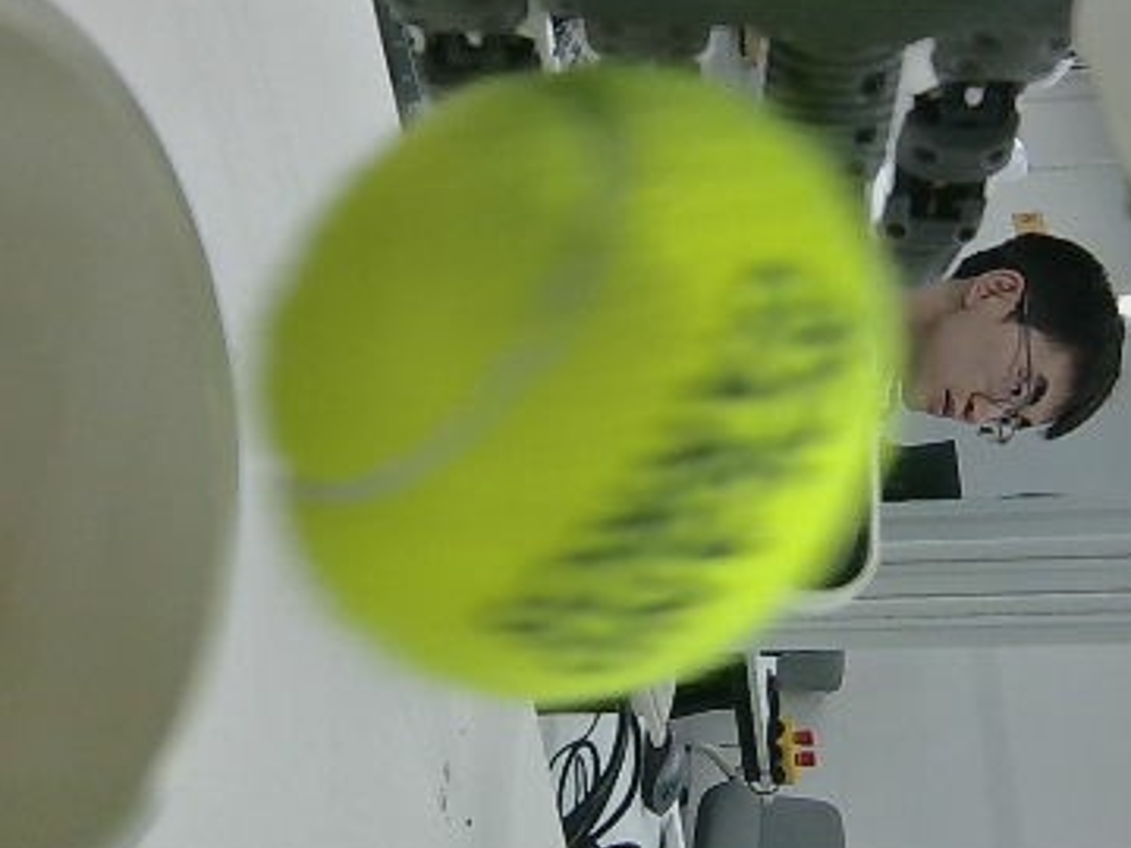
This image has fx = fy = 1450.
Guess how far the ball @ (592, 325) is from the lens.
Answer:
4.3 in
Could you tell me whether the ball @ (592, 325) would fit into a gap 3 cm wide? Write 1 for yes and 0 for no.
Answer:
0
